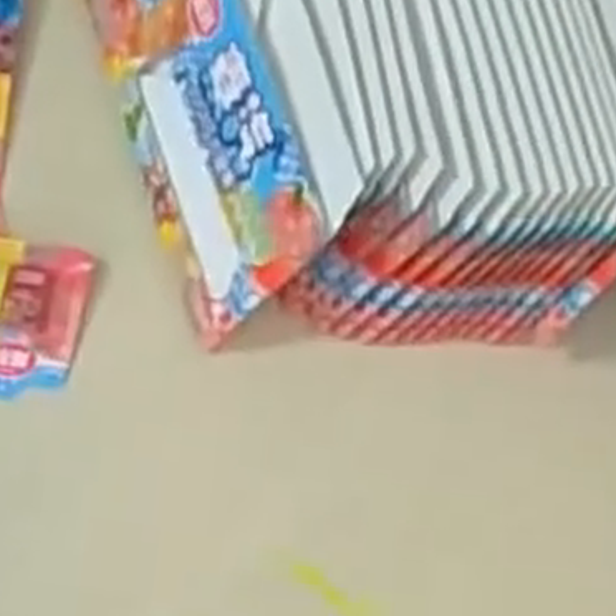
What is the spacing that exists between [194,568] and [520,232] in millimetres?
174

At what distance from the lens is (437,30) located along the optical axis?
1.651 ft

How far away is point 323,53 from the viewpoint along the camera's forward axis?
1.691 ft

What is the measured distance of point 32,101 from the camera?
0.60 meters

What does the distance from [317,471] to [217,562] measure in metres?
0.05

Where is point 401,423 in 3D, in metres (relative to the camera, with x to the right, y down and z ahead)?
(0.036, 0.045, 0.508)

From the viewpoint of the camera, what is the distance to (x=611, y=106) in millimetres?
462

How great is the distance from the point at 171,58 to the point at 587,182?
20.0 centimetres

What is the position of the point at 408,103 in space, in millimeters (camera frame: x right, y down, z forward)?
(37, -76, 492)

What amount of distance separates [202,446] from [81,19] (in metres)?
0.22

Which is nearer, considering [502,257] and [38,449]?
[502,257]

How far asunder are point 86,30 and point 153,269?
12.8 cm

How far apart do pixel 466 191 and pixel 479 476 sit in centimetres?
10.8

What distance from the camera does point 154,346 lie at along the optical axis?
21.26 inches

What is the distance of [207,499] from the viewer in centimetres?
50.9

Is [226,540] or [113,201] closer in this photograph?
[226,540]

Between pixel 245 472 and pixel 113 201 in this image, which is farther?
pixel 113 201

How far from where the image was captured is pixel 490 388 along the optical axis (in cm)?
51.4

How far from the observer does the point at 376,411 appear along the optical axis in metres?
0.51

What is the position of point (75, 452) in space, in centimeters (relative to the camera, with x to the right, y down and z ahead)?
(-9.1, 5.7, 52.7)

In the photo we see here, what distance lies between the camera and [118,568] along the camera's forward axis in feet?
1.65
